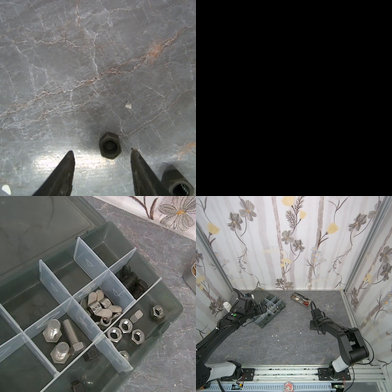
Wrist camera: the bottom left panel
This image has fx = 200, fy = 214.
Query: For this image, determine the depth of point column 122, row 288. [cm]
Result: 30.6 cm
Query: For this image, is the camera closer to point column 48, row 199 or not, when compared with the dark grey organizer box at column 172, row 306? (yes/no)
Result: no
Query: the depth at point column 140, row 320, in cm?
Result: 35.2 cm
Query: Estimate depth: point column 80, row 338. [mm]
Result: 311 mm
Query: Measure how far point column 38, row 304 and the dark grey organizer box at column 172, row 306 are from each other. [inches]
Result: 8.8 in
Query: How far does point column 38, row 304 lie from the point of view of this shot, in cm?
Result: 31.7 cm
